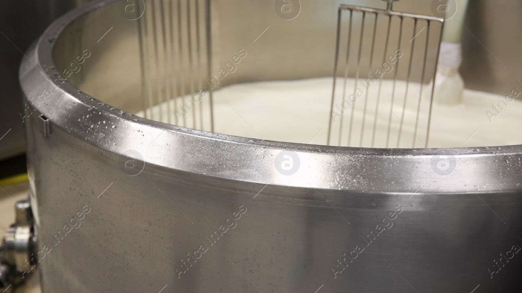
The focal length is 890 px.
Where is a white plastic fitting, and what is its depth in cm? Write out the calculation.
Pixel: (449, 75)
Edges: (448, 105), (449, 42)
Size in the image = sqrt((449 - 448)^2 + (105 - 42)^2) = 63 px
Actual size: about 14.9 cm
Depth = focal length * actual size / size in the image = 890 * 14.9 / 63 = 210.5 cm
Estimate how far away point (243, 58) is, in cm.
223.7
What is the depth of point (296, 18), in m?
2.206
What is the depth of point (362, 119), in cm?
210.9
